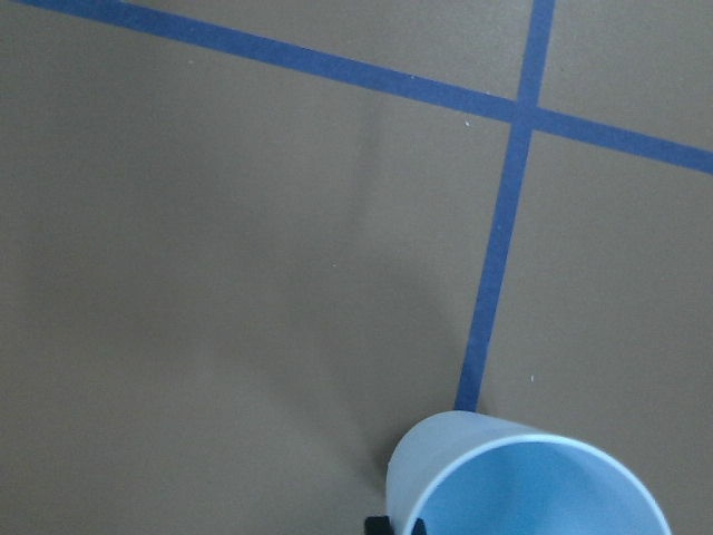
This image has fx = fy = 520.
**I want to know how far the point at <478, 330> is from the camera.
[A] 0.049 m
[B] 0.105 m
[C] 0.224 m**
[C] 0.224 m

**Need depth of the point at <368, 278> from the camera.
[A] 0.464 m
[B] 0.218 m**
[B] 0.218 m

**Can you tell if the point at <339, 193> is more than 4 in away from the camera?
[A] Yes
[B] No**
[A] Yes

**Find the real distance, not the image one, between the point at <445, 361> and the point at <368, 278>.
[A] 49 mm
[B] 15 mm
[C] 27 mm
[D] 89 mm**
[A] 49 mm

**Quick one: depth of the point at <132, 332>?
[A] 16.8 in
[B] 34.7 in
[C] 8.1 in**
[C] 8.1 in

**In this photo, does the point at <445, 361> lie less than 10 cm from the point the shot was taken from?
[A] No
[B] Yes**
[A] No

